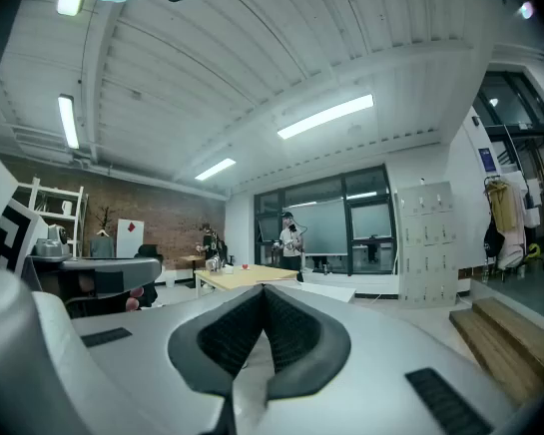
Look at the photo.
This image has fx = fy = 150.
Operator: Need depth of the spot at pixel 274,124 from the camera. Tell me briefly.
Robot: Looks like 203cm.
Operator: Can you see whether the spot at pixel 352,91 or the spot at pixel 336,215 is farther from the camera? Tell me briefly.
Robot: The spot at pixel 336,215 is the farther one.
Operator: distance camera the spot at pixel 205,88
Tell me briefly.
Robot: That's 129cm.
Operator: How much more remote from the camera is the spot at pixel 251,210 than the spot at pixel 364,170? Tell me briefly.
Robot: Around 149cm deeper.
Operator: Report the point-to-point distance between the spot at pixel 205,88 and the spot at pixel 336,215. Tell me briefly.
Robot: Around 320cm.
